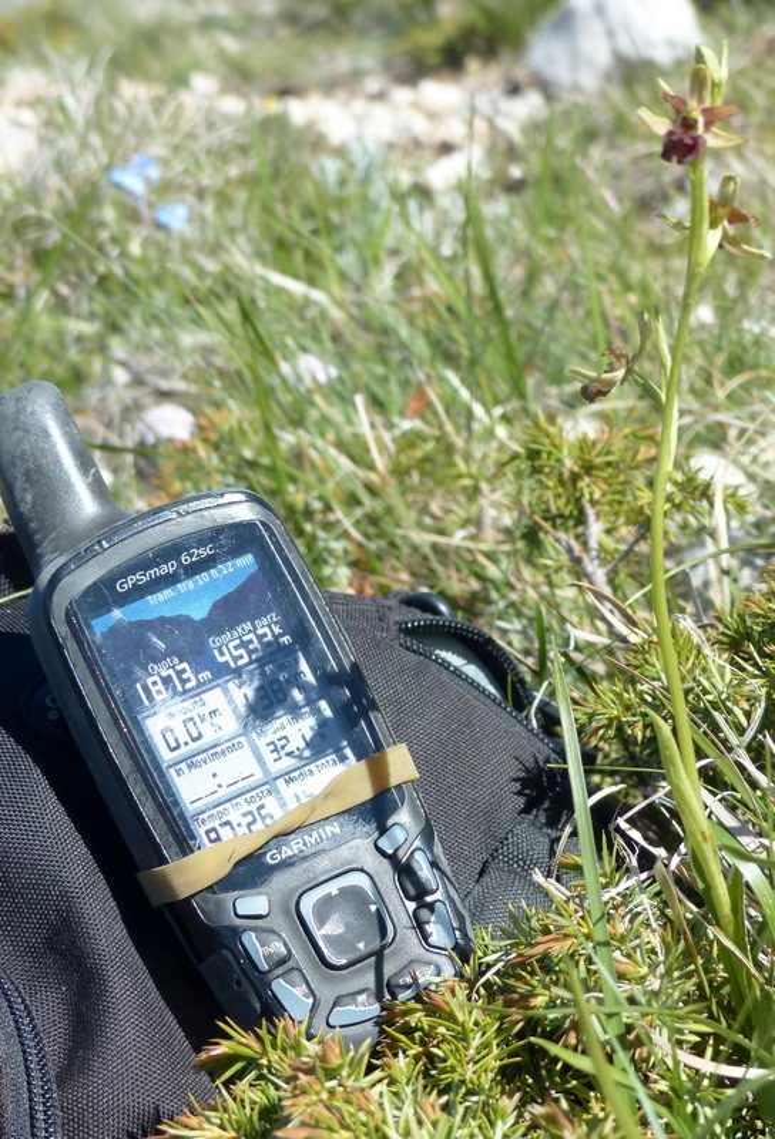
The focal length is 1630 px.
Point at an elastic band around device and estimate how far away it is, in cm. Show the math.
Position in the image: (291, 820)
Edges: (148, 894), (411, 758)
Size in the image = √((411 - 148)² + (894 - 758)²) = 296 px
Physical size ≈ 6.6 cm
Depth = focal length × physical size / size in the image = 1630 × 6.6 / 296 = 36.3 cm
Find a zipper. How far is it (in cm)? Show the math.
Position in the image: (490, 662)
Edges: (413, 618), (563, 749)
Size in the image = √((563 - 413)² + (749 - 618)²) = 199 px
Physical size ≈ 5.2 cm
Depth = focal length × physical size / size in the image = 1630 × 5.2 / 199 = 42.6 cm
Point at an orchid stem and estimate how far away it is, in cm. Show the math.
Position in the image: (657, 571)
Edges: (691, 167), (731, 936)
Size in the image = √((731 - 691)² + (936 - 167)²) = 770 px
Physical size ≈ 14.8 cm
Depth = focal length × physical size / size in the image = 1630 × 14.8 / 770 = 31.3 cm
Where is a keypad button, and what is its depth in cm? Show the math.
Position in the image: (345, 919)
Edges: (334, 879), (358, 960)
Size in the image = √((358 - 334)² + (960 - 879)²) = 84 px
Physical size ≈ 1.9 cm
Depth = focal length × physical size / size in the image = 1630 × 1.9 / 84 = 36.9 cm
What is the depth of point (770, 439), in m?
0.493
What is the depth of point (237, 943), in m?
0.349
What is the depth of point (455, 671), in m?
0.413
